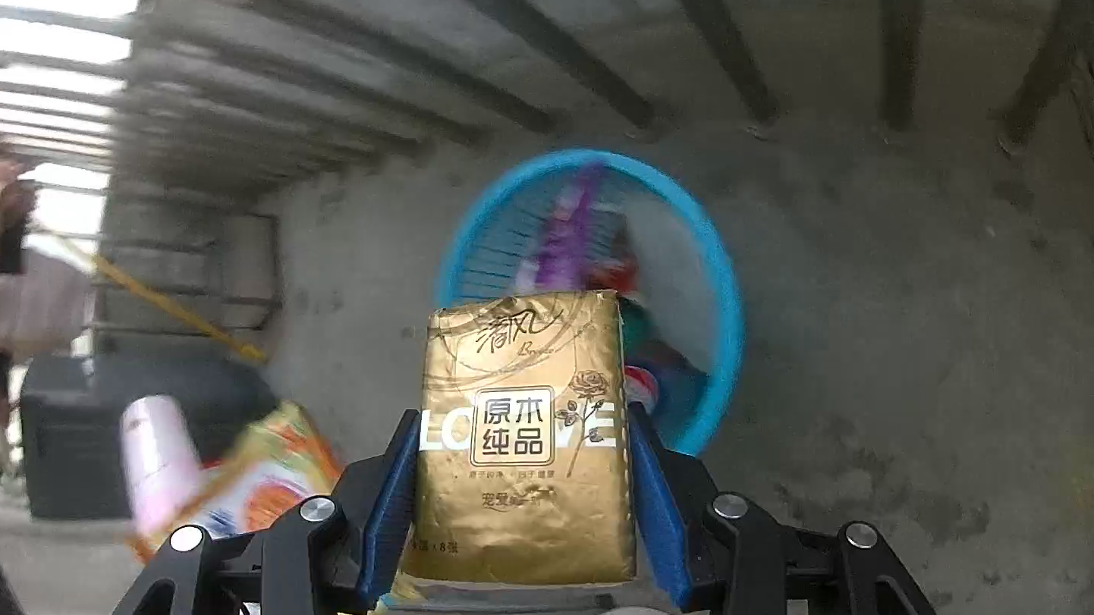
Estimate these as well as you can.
width of the gold tissue pack at pixel (525, 450) = 5 centimetres
